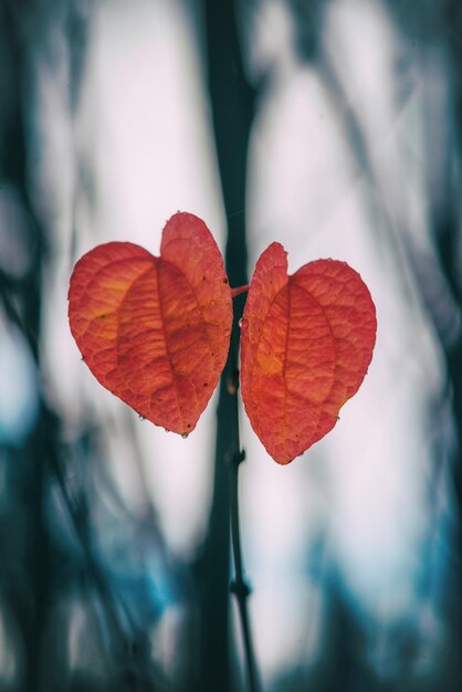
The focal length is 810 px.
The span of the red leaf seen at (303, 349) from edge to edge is 4.4 cm.
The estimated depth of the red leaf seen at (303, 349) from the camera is 27.4 cm.
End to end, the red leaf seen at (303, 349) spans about 6.9 cm.
